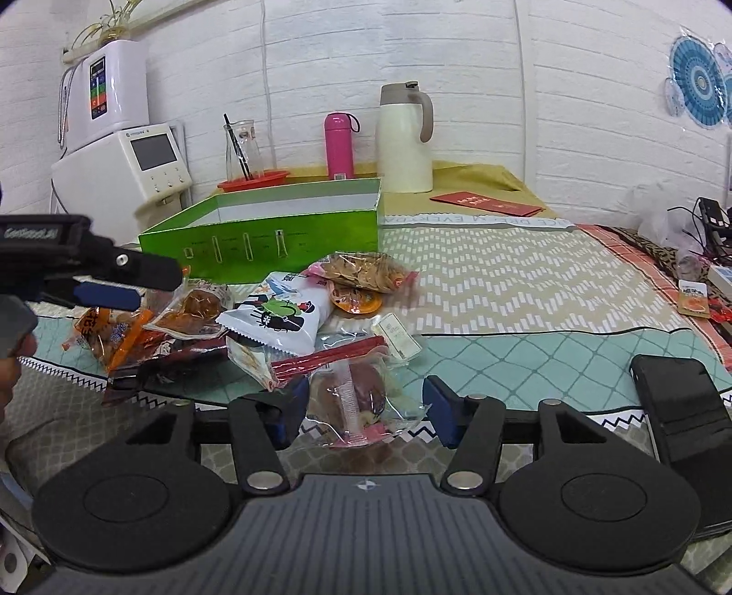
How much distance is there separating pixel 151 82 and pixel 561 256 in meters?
1.17

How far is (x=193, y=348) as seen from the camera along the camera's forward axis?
201mm

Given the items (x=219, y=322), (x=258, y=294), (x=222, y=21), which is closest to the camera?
(x=219, y=322)

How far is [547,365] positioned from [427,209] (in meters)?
0.43

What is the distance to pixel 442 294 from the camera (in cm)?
29.3

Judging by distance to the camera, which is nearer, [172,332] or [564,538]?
[564,538]

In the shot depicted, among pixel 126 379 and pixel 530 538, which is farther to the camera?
pixel 126 379

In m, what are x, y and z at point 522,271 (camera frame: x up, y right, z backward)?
(0.027, 0.158, -0.325)

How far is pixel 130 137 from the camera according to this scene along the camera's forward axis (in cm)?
64.7

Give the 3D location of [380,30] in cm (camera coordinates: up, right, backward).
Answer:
(66.0, 3.3, -65.4)

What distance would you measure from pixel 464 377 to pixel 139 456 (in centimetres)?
17.8

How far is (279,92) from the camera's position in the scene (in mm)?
758

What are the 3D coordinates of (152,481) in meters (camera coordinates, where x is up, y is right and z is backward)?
(-0.033, -0.039, -0.046)

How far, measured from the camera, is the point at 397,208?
1.954 feet

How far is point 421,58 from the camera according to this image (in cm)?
67.9

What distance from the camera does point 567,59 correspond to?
0.60 m

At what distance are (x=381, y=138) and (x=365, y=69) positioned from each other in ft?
0.69

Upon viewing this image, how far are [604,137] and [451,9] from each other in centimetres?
51.7

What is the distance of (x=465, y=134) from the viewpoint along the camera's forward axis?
754mm

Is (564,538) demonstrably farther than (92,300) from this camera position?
No

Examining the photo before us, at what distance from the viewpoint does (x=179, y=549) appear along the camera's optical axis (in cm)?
3.3

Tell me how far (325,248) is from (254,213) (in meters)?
0.26

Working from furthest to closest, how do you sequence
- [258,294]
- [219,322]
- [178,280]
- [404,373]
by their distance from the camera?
[258,294], [219,322], [404,373], [178,280]
